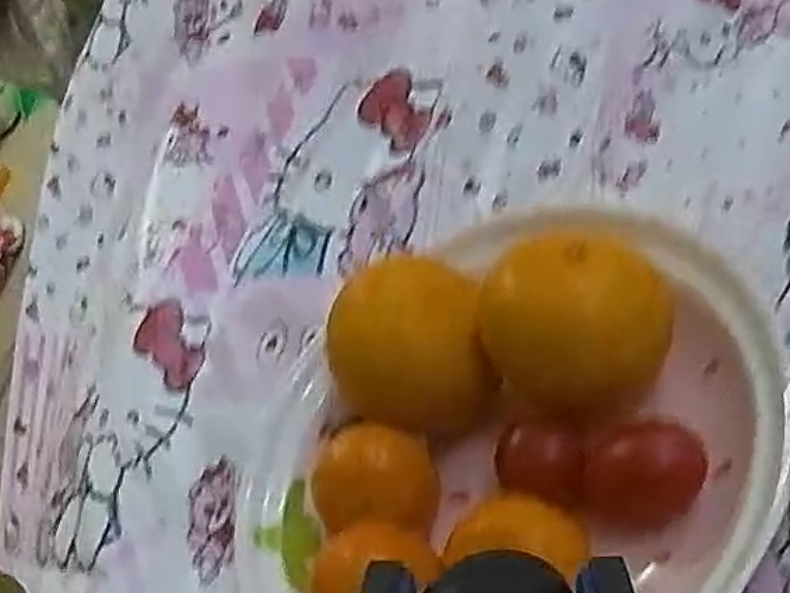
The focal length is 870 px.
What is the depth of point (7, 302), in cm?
175.8
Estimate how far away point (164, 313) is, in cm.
39.0
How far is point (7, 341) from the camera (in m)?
1.657
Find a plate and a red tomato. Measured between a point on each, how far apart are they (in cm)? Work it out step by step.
Plate: pixel (727, 381), depth ≈ 26.3 cm
Red tomato: pixel (650, 463), depth ≈ 24.6 cm
Offset across the image ≈ 3.6 cm
Depth offset = 26.3 - 24.6 = 1.7 cm
Distance = √(offset across the image² + depth offset²) = √(3.6² + 1.7²) = 4.0 cm
